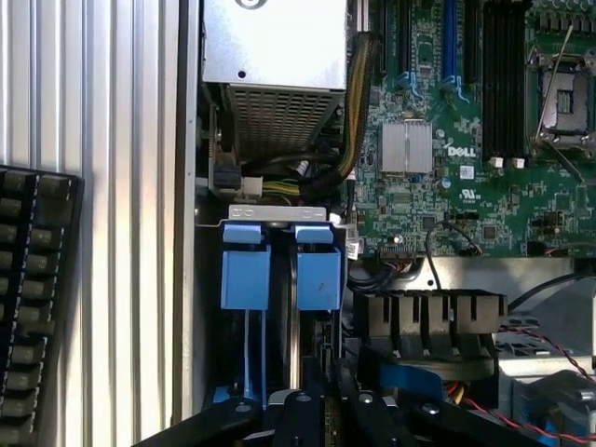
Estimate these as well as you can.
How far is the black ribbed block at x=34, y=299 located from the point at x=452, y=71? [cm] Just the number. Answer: 37.9
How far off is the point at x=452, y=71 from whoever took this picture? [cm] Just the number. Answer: 31.2
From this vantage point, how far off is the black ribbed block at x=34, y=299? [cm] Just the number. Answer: 26.8
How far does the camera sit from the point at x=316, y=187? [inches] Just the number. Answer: 9.3
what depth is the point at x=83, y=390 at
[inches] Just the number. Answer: 11.9
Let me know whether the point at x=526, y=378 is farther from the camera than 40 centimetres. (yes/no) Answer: no
